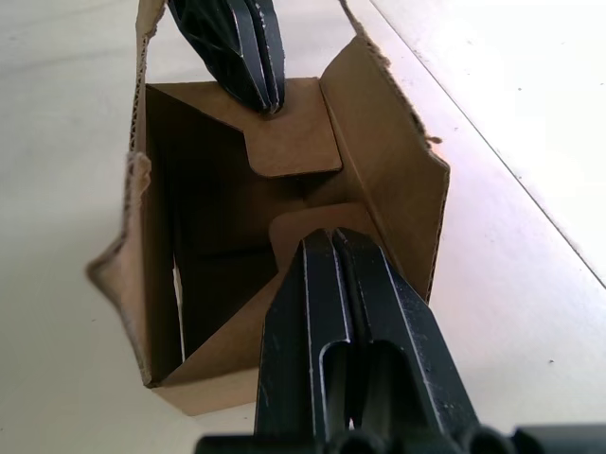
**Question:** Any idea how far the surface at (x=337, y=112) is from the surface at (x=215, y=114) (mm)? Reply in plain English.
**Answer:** The distance separating the surface at (x=337, y=112) and the surface at (x=215, y=114) is roughly 42 mm.

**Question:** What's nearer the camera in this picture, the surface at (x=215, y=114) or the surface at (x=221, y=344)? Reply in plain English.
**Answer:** Looking at the surface at (x=215, y=114) and the surface at (x=221, y=344), what sits nearer the lens is the surface at (x=221, y=344).

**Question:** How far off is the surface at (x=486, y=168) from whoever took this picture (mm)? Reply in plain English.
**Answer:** In this image, the depth of the surface at (x=486, y=168) is roughly 205 mm.

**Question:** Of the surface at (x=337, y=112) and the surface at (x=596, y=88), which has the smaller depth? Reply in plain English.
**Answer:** Between the surface at (x=596, y=88) and the surface at (x=337, y=112), the nearer to the camera turns out to be the surface at (x=337, y=112).

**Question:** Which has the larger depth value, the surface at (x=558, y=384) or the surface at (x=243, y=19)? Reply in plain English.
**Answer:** Between the surface at (x=558, y=384) and the surface at (x=243, y=19), the object deeper in the scene is the surface at (x=558, y=384).

